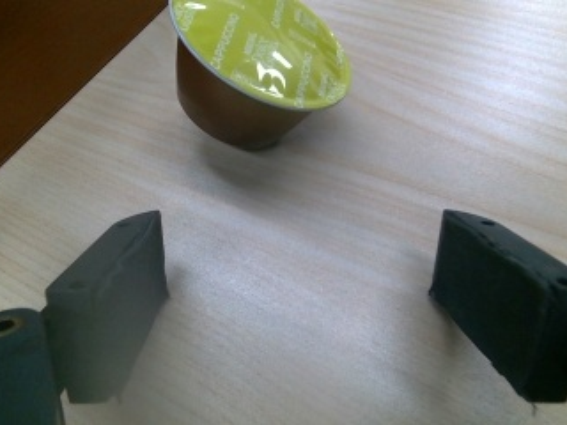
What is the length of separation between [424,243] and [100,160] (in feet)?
0.34

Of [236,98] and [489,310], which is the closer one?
[489,310]

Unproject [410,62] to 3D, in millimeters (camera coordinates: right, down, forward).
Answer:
(49, -58, 150)

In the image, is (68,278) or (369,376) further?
(369,376)

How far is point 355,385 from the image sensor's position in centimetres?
9.5

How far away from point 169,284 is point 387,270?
61 millimetres

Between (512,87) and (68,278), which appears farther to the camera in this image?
(512,87)

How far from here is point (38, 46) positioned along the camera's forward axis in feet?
0.38

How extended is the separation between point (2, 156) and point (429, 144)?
140mm

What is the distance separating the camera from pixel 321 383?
3.73 inches

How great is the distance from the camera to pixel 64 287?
0.06 metres

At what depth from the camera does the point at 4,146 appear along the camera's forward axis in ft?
0.39

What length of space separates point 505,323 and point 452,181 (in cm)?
6.3

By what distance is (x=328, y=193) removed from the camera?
121 mm

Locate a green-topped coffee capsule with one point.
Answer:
(261, 68)

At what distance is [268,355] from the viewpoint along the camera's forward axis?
0.10 m

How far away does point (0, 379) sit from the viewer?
0.151 feet

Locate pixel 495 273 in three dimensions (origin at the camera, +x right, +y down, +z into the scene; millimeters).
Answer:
(39, 11, 73)
